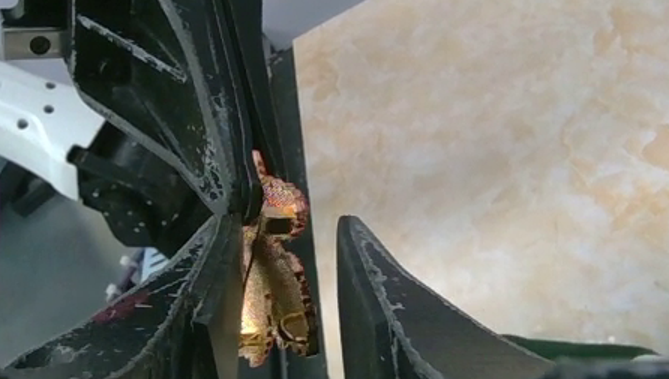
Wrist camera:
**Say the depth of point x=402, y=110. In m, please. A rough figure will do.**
0.53

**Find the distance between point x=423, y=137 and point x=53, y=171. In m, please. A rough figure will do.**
0.27

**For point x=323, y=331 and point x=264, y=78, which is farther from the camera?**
point x=323, y=331

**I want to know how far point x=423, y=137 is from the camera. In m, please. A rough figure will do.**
0.50

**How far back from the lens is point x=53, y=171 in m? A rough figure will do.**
0.42

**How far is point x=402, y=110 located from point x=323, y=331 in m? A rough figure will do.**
0.19

